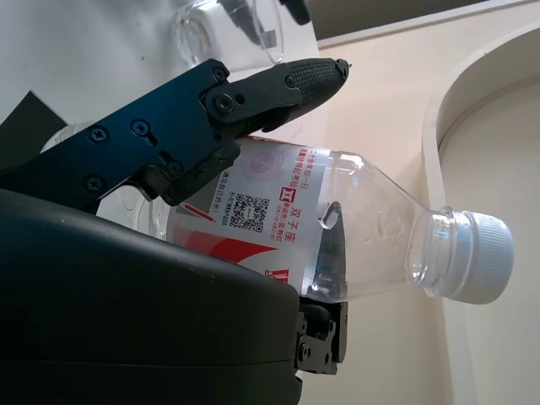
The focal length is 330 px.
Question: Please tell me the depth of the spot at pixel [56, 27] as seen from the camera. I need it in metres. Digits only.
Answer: 0.198

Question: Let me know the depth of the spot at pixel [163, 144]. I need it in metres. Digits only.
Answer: 0.080

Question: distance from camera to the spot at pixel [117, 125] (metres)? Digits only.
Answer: 0.076

